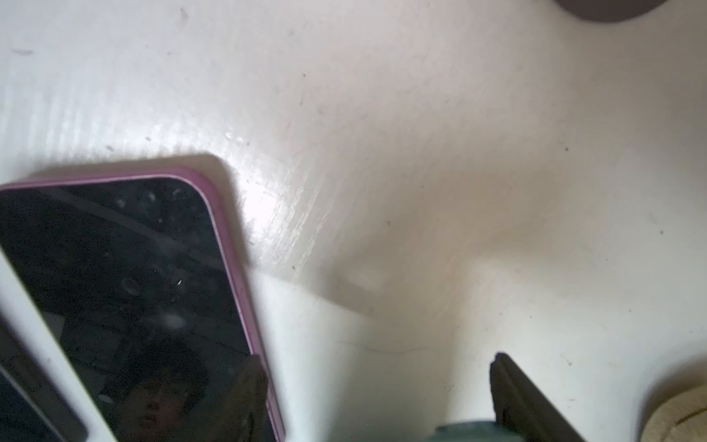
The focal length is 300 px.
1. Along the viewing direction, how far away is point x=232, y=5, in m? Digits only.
0.087
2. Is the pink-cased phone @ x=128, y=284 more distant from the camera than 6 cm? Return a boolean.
true
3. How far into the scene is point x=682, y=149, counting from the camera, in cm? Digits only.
11.0
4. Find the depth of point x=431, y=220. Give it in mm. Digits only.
117
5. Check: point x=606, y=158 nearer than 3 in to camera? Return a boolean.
false
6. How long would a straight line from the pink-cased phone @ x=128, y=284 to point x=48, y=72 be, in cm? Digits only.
6.7
